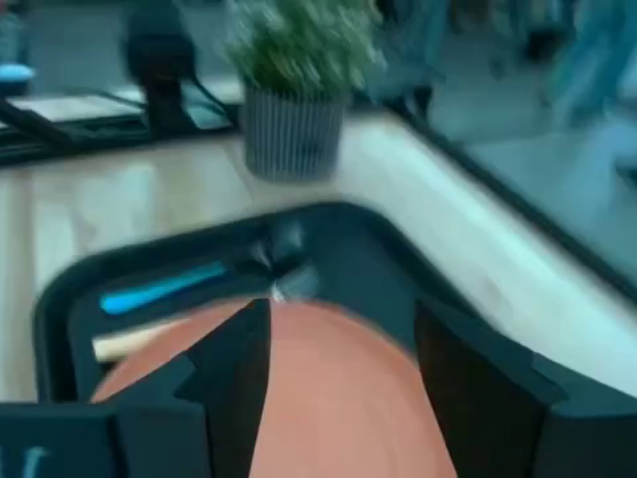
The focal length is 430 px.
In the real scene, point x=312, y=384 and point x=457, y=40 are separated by 374.3 centimeters, point to point.
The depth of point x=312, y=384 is 32.6 centimeters.
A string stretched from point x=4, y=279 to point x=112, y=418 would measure 43.5 centimeters.
